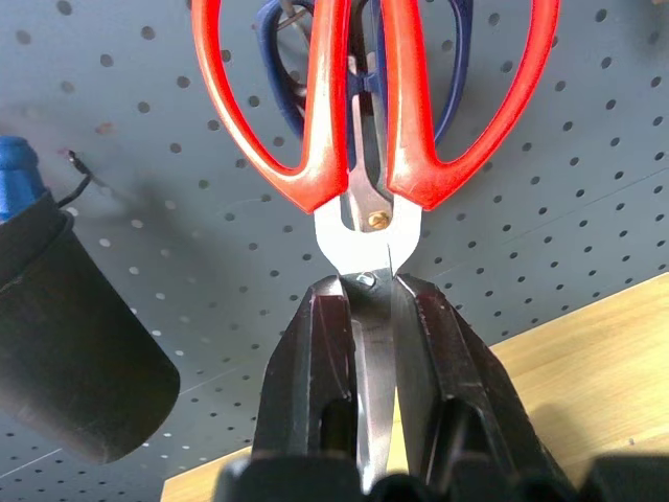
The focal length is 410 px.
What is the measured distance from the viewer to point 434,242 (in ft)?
0.876

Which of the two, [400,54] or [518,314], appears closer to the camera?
[400,54]

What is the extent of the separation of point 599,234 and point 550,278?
4.4 centimetres

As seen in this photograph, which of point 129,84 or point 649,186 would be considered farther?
point 649,186

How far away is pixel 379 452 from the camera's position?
111mm

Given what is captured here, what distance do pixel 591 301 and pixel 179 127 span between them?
31.1 centimetres

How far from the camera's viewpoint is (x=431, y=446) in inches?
2.66

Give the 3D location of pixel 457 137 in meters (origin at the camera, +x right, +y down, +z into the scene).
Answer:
(0.069, -0.064, 0.227)

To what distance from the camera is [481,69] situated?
207mm

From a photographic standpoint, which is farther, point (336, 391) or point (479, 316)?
point (479, 316)

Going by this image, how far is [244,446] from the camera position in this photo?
0.389m

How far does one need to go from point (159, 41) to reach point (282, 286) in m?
0.156

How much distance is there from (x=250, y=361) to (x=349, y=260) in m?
0.244

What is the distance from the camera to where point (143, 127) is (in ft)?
0.667

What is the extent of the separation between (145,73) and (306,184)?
0.144 meters

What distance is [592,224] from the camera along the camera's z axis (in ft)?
0.886

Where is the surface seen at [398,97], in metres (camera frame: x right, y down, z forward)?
(0.014, -0.033, 0.087)

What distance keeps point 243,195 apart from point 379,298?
0.149 m

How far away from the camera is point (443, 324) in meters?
0.076

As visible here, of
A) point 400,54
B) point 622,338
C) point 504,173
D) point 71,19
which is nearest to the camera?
point 400,54

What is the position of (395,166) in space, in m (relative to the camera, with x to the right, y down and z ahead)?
(0.014, -0.019, 0.090)

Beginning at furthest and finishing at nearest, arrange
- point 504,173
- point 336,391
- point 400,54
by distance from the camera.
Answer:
point 504,173 > point 400,54 > point 336,391

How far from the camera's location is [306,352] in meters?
0.069
